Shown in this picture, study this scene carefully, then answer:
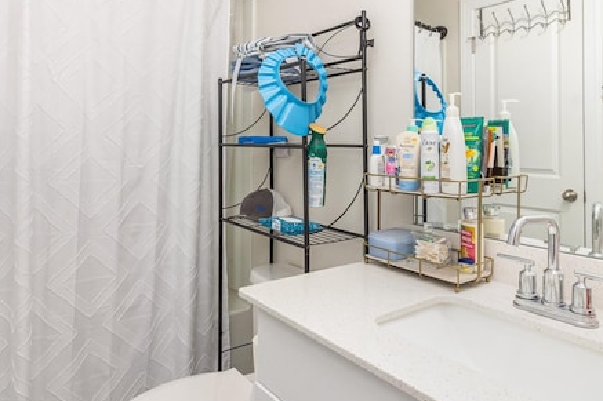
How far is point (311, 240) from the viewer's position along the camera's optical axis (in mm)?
1450

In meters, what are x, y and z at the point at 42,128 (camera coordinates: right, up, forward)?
(-0.84, 0.24, 1.45)

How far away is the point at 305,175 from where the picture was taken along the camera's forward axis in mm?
1322

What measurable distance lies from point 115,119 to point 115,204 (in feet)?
1.00

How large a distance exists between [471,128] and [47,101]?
1.31 meters

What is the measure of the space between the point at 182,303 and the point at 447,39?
4.33 ft

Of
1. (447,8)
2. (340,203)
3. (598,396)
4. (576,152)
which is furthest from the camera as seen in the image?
(340,203)

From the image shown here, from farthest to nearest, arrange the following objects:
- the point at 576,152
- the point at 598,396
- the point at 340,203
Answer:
the point at 340,203 → the point at 576,152 → the point at 598,396

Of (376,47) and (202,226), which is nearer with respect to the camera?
(376,47)

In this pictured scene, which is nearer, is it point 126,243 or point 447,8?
point 447,8

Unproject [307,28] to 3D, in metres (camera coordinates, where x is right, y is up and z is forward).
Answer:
(0.02, 0.65, 1.64)

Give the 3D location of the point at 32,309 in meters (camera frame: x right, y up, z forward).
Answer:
(-0.87, -0.35, 1.46)

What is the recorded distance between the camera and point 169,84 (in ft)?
5.47

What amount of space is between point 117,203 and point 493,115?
1.27 m

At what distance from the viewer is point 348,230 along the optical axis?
1.50 metres

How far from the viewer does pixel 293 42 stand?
4.65ft

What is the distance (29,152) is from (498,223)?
1406 millimetres

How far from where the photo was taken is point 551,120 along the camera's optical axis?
0.99m

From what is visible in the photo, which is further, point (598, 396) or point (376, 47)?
point (376, 47)

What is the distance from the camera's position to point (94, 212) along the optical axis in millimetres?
1557

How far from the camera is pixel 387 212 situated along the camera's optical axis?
1360 mm

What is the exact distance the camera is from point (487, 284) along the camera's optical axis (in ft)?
3.45

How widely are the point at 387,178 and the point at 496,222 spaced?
0.97 ft
